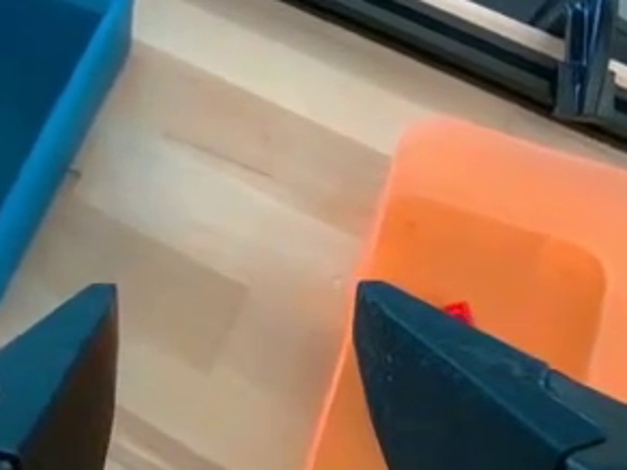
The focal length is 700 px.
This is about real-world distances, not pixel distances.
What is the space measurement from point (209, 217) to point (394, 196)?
87 mm

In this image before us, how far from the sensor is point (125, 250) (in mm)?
319

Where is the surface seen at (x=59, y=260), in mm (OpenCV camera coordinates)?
(-118, 12, 313)

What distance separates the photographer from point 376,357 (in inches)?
3.99

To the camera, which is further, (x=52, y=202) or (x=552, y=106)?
(x=552, y=106)

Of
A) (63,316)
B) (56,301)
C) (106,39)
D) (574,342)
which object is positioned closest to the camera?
(63,316)

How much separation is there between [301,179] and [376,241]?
46mm

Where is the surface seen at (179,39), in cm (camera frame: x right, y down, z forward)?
(-6.8, -9.9, 34.7)

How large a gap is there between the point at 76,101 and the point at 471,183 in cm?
17.7

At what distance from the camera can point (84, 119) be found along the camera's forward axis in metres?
0.304

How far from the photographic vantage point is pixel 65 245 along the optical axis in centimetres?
31.5

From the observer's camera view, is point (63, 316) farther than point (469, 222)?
No

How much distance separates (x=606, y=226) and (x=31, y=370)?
29.7 centimetres

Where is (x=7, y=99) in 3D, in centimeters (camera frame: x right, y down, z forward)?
(-15.1, -6.7, 32.5)

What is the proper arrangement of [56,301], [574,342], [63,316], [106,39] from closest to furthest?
[63,316] < [106,39] < [56,301] < [574,342]

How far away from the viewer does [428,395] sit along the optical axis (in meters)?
0.087

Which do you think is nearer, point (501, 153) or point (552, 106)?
point (501, 153)

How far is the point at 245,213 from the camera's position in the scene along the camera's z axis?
331 millimetres

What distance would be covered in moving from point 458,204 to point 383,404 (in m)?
0.252

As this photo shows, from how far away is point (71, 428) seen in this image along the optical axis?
74mm

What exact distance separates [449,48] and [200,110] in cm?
12.4

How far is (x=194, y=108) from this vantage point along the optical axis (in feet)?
1.113

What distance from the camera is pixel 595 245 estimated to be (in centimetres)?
34.3
